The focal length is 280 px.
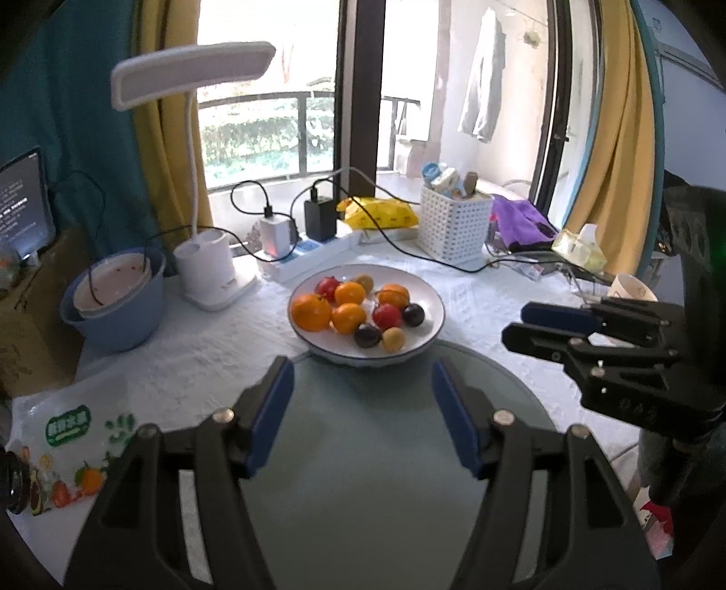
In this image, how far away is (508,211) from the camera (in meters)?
0.51

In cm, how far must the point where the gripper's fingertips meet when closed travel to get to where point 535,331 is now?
10.0

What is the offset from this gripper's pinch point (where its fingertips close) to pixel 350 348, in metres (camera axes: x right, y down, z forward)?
(-0.010, 0.021, 0.151)

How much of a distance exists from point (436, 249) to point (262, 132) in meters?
0.44

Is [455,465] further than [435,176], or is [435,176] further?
[435,176]

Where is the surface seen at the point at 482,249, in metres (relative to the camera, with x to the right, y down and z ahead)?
(0.217, -0.079, 0.461)

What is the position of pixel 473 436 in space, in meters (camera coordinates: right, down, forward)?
(0.034, 0.043, 0.070)

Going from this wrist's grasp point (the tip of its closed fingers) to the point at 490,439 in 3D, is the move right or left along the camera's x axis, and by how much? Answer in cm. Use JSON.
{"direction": "right", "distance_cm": 4.0}

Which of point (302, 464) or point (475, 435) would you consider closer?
point (475, 435)

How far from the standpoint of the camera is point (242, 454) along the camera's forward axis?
0.213 feet

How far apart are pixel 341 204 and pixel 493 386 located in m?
0.42

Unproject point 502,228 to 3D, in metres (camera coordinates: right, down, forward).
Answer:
(0.276, -0.128, 0.483)

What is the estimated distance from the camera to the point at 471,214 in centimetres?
40.2

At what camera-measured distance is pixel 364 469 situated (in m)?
0.19

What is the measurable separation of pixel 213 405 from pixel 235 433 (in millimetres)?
194

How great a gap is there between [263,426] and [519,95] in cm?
168.1

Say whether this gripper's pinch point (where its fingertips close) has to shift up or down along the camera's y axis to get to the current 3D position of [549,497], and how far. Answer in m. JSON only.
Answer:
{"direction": "down", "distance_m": 0.029}

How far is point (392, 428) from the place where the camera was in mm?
220

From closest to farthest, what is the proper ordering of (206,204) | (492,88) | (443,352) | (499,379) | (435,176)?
(499,379) < (443,352) < (206,204) < (435,176) < (492,88)

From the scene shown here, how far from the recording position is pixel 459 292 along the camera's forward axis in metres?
0.39

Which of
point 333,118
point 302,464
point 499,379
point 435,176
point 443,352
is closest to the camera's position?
point 302,464

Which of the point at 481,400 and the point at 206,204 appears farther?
the point at 206,204

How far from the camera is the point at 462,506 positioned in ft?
0.52

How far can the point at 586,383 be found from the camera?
8.7cm

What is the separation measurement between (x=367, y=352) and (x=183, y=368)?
0.20m

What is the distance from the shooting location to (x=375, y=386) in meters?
0.26

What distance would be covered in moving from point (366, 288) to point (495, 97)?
1.41 metres
